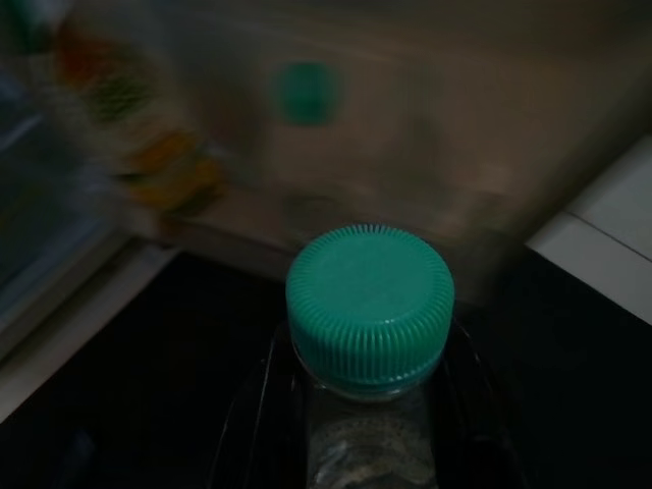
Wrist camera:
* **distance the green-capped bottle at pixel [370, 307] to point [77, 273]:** 58 centimetres
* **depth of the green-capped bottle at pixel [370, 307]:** 7 centimetres
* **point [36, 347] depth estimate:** 53 centimetres
